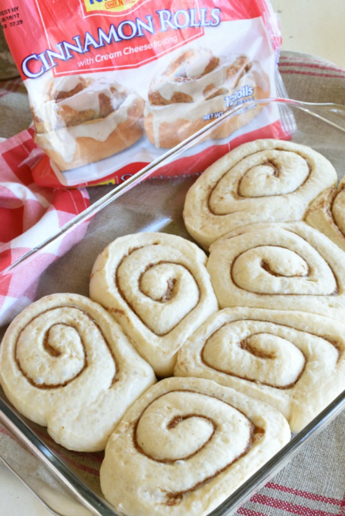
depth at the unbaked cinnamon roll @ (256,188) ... 0.51 metres.
